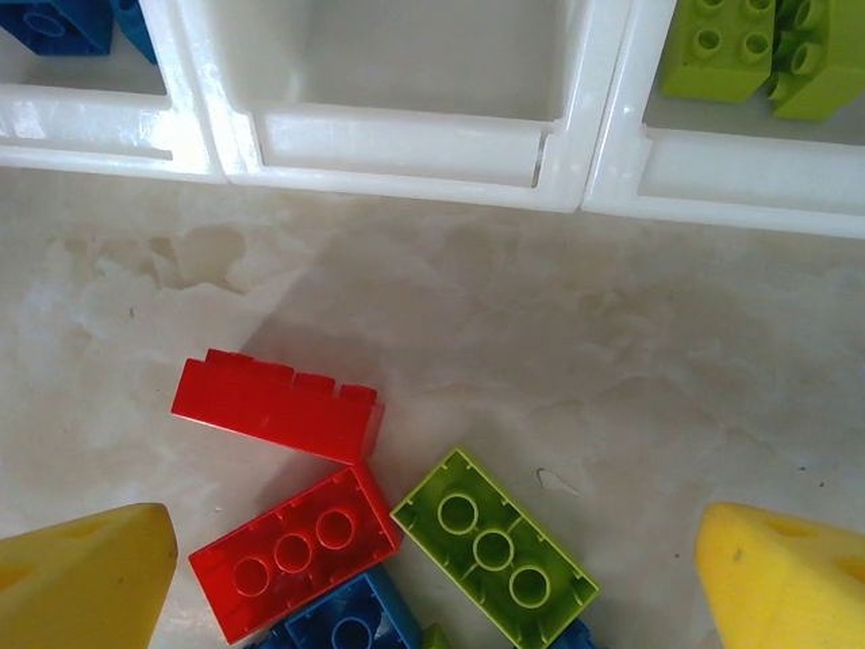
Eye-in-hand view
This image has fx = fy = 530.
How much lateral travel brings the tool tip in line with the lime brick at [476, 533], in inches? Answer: 0.5 to the right
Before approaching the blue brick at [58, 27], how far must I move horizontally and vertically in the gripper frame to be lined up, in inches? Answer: 5.8 to the left; 3.5 up
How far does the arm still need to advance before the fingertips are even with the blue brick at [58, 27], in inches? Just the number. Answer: 6.7
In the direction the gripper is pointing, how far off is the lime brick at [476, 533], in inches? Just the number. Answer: 2.3
